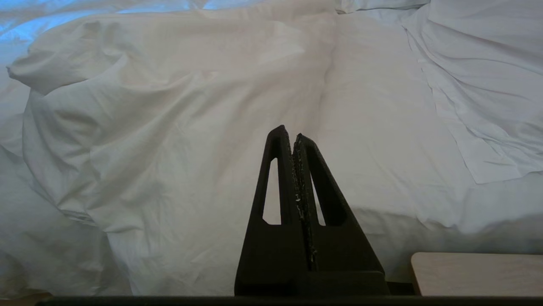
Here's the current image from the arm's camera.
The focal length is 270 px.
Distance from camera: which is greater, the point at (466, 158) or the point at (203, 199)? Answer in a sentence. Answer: As for the point at (466, 158) and the point at (203, 199), the farther away is the point at (466, 158).
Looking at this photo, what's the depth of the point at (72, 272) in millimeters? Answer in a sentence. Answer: Relative to the camera, the point at (72, 272) sits at a depth of 493 mm.
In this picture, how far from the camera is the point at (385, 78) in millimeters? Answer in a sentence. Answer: Along the camera's viewing axis, the point at (385, 78) is 693 mm out.
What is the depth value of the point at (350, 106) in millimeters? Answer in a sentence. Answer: Relative to the camera, the point at (350, 106) sits at a depth of 613 mm.
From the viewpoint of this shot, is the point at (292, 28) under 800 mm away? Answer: Yes.
